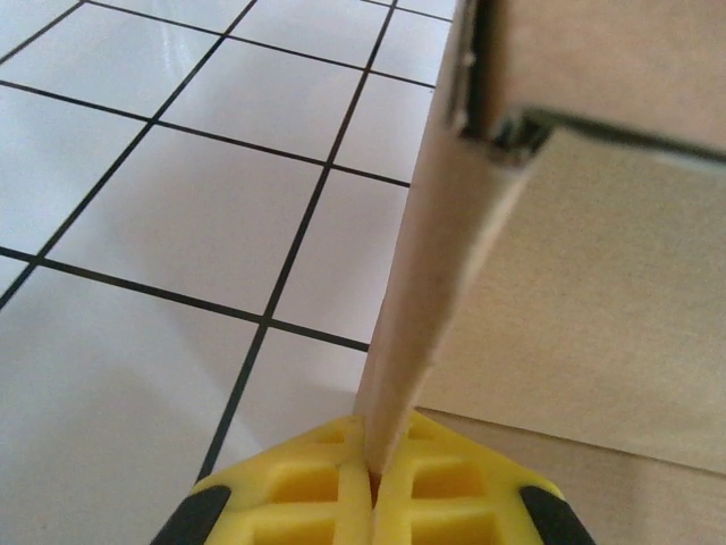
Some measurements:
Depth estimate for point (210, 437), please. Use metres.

0.156 m.

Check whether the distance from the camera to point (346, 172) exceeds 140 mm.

Yes.

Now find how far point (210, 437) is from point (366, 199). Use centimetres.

13.4 cm.

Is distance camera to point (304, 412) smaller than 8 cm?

No.

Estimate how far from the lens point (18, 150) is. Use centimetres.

22.0 cm.

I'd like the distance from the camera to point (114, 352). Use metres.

0.168 m.

